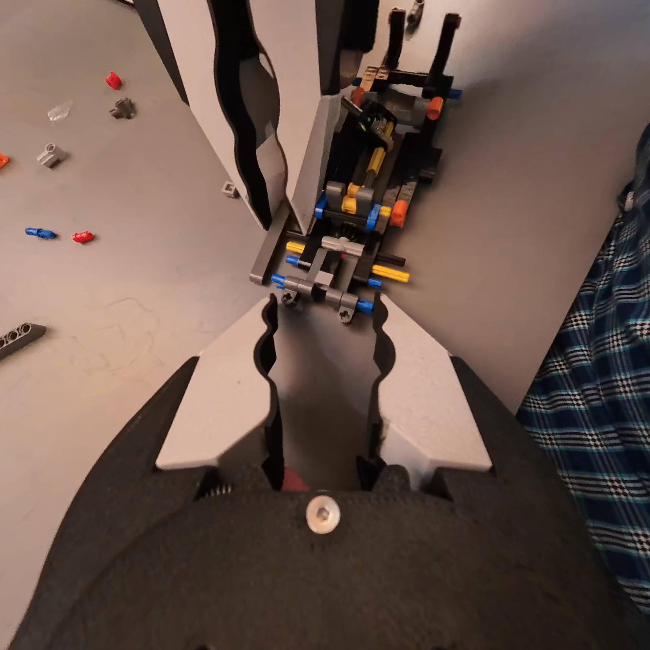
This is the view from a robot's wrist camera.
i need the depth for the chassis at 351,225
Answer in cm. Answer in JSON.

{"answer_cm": 15.3}

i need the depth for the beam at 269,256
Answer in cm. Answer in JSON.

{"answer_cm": 15.9}

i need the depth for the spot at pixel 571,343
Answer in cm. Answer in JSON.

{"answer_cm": 14.7}

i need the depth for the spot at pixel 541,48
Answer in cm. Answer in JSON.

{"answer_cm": 18.4}

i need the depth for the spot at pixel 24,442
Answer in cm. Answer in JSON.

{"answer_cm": 15.0}

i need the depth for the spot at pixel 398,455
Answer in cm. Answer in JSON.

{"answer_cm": 6.8}

